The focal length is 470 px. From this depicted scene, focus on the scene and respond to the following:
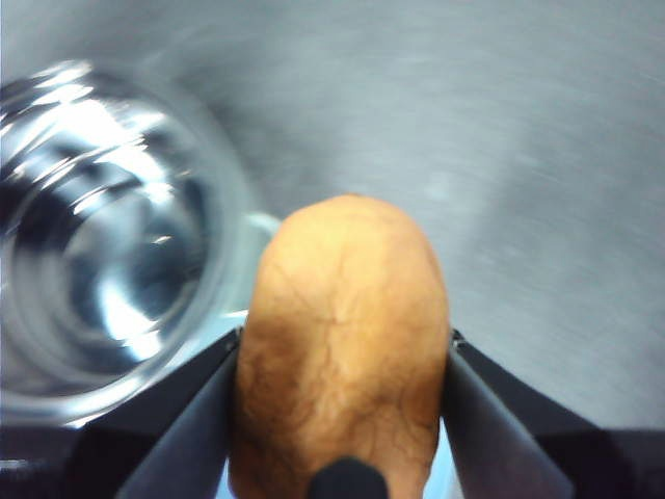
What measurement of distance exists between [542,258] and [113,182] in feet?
1.248

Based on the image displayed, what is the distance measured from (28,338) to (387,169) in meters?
0.330

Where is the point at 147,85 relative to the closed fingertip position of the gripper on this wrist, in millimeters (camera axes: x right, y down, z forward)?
(-129, -134, 180)

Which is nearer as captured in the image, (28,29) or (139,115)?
(139,115)

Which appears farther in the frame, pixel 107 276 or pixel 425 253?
pixel 107 276

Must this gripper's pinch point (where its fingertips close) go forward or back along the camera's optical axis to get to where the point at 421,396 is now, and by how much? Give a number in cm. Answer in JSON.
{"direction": "back", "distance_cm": 3.2}

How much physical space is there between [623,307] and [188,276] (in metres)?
0.380

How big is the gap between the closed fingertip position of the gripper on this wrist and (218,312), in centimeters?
17.9

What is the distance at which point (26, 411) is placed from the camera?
0.919 feet

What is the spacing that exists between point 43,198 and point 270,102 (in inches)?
8.51

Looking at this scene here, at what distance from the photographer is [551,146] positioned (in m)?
0.444

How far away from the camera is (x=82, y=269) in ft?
1.343

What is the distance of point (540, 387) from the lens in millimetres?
402

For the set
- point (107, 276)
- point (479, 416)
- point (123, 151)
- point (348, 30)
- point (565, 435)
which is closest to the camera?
point (565, 435)

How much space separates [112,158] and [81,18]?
22.3cm

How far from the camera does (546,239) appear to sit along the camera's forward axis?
42.7cm

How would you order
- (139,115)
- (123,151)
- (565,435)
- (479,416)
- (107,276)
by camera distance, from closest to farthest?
(565,435) → (479,416) → (139,115) → (123,151) → (107,276)

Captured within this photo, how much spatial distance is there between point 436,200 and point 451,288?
8.3 cm

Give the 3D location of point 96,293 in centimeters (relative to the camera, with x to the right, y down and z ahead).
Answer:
(-20.8, 3.9, 40.1)

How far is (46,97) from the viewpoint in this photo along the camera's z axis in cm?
31.3

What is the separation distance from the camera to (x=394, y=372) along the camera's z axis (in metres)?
0.097

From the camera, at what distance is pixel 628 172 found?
43.6 centimetres

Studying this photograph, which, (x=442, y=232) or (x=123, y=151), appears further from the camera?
(x=442, y=232)

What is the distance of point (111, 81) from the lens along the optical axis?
314 mm

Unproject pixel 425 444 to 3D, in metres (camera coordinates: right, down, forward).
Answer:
(0.018, 0.043, 0.102)

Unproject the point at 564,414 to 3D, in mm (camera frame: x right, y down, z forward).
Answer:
(41, 31, 87)

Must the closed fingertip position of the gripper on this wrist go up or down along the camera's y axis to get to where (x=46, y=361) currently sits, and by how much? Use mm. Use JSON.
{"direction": "down", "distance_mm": 59}
